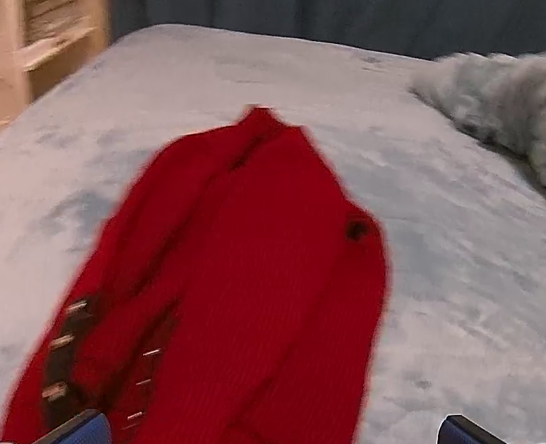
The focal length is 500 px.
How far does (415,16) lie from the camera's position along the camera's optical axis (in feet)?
4.756

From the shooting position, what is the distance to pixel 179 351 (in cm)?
42.5

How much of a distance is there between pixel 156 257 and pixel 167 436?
0.641 feet

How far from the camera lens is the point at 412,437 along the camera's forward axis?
0.403 meters

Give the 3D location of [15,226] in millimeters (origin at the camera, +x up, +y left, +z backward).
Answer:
(3, 335, -602)

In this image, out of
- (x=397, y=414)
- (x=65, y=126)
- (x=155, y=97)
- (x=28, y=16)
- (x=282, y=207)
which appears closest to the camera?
(x=397, y=414)

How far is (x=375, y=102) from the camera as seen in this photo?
3.673ft

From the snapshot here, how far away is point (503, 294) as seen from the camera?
0.584 metres

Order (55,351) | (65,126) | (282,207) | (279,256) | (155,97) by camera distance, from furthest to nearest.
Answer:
(155,97)
(65,126)
(282,207)
(279,256)
(55,351)

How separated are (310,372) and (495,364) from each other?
209 mm

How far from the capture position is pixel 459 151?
3.116 ft

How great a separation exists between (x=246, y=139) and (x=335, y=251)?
24.4 centimetres

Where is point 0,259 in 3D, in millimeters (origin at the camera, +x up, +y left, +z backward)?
(-35, 327, -544)

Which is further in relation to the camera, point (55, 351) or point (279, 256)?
point (279, 256)

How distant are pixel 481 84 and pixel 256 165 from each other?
0.617 metres

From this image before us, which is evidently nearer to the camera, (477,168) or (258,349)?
(258,349)

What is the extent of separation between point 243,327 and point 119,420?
0.142 meters

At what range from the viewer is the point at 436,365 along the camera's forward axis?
18.84 inches

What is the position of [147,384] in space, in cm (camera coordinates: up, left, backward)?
(-13.4, 10.6, -39.7)

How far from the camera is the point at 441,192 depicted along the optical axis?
2.580 ft

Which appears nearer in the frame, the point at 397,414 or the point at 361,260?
the point at 397,414

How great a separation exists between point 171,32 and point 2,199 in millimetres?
981

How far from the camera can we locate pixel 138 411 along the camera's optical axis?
1.243ft
